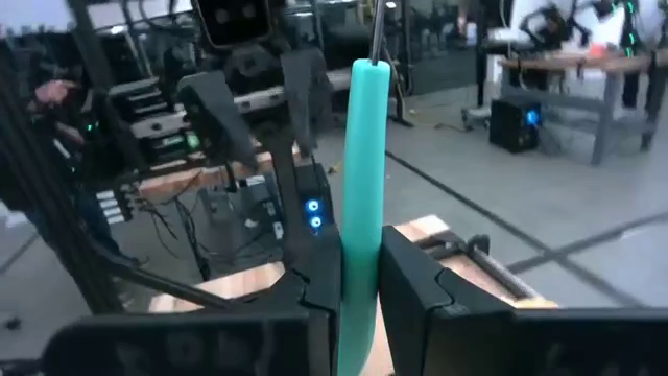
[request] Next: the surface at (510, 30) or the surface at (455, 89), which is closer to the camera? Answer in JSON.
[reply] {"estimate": "surface at (510, 30)"}
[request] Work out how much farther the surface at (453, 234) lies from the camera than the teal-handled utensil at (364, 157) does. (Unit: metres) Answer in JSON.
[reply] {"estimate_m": 0.8}
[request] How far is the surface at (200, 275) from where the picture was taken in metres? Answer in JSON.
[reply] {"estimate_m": 1.8}
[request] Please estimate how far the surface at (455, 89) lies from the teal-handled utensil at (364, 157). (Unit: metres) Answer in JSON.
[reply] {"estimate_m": 5.6}
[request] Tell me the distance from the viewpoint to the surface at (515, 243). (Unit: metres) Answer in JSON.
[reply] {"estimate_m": 2.1}
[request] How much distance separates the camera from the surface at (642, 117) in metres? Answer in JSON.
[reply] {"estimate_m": 3.0}
